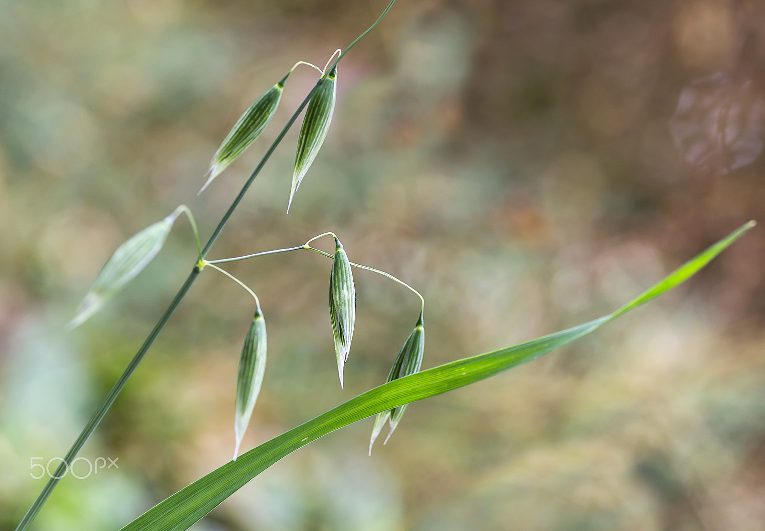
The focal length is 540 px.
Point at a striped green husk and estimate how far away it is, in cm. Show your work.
Location: (249, 375)
Edge pixels: (235, 459), (258, 304)
Apparent size = √((258 − 235)² + (459 − 304)²) = 157 px
Physical size ≈ 2.7 cm
Depth = focal length × physical size ÷ apparent size = 540 × 2.7 ÷ 157 = 9.3 cm
